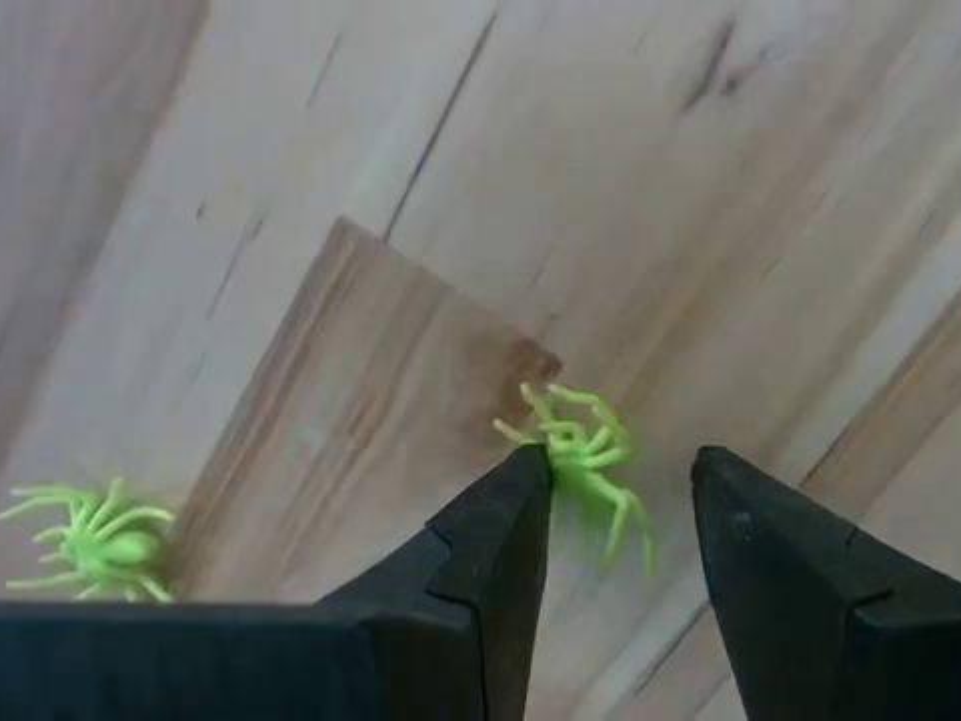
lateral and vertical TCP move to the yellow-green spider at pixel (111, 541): Left 97 millimeters; down 17 millimeters
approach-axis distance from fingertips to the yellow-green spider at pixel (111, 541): 6 millimeters
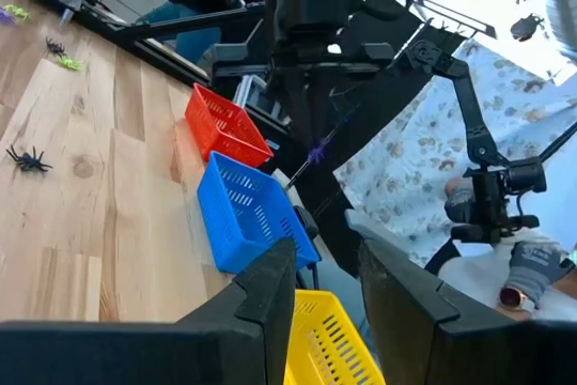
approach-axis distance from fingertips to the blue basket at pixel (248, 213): 350 millimeters
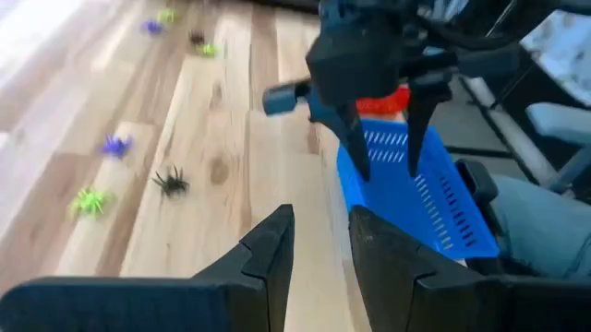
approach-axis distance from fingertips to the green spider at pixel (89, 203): 134 millimeters
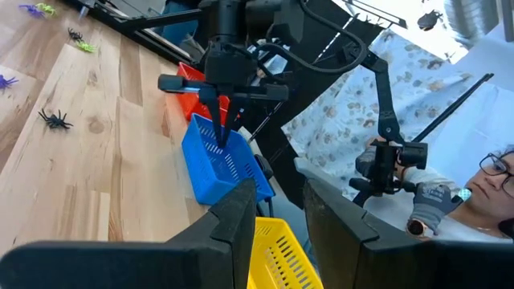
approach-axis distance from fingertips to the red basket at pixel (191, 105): 419 millimeters
